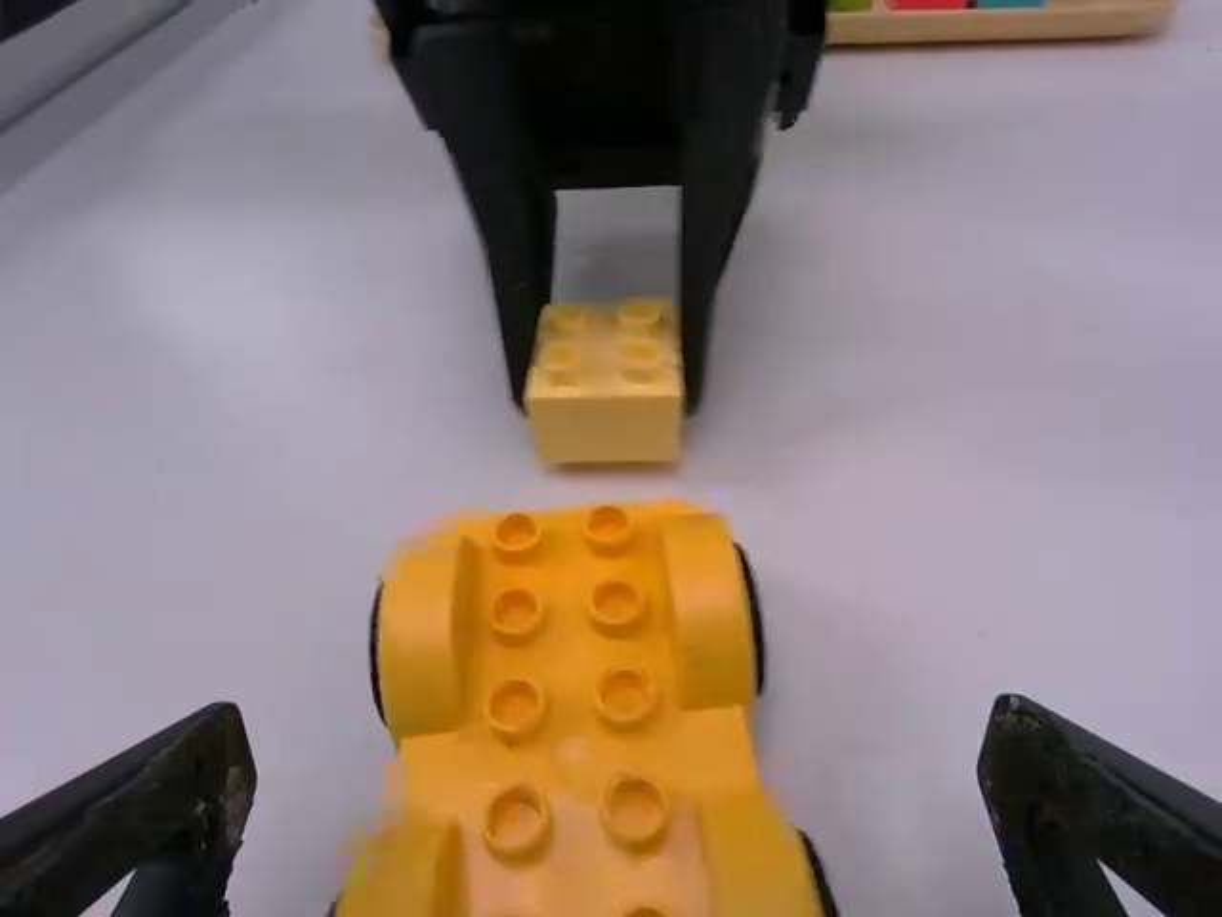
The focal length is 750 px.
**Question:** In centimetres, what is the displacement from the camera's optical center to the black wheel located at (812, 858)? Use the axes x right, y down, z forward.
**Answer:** [2.4, 4.8, 9.2]

